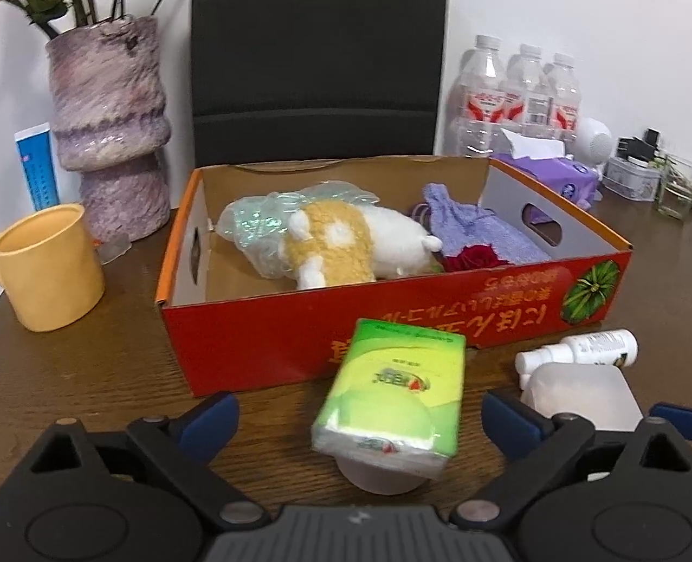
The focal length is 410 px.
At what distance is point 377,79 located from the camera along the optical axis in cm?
37.1

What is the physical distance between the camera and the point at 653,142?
2.014 ft

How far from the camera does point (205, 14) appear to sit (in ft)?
0.980

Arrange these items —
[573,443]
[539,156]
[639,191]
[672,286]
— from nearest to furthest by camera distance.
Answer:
[573,443] < [672,286] < [539,156] < [639,191]

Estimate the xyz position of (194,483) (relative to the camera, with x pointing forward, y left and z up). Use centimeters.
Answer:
(6.6, 2.9, -3.8)

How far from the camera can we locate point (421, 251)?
304mm

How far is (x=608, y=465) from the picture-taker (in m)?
0.076

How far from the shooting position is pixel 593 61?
20.59 inches

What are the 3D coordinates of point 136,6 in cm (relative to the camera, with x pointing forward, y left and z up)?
(35.4, 25.4, 33.1)

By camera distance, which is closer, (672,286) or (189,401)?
(189,401)

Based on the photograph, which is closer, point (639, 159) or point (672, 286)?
point (672, 286)

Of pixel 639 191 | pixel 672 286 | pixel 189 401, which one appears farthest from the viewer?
pixel 639 191

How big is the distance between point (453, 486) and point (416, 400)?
7.7cm

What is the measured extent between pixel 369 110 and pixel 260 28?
0.138 m

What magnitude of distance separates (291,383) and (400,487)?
9.5 cm

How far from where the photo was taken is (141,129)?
34.9cm

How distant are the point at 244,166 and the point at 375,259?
17.9cm

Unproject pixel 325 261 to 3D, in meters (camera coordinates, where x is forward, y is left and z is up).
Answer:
(0.256, 0.013, 0.012)

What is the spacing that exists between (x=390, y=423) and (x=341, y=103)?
1.090ft

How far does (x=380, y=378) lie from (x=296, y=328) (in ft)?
0.242

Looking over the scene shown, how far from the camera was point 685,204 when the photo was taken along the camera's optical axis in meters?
0.536

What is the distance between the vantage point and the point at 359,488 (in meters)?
0.182

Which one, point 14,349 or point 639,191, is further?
point 639,191
